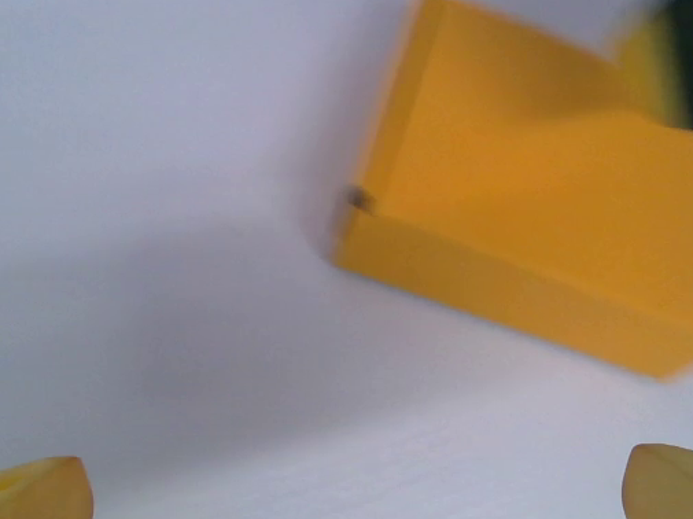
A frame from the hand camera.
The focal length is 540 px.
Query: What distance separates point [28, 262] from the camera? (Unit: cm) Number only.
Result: 19.0
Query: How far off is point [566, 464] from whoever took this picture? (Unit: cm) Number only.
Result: 20.6
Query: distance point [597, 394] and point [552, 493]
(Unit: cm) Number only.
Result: 4.5
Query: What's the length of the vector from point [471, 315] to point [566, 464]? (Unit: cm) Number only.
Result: 6.8
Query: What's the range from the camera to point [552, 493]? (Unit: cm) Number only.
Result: 20.1
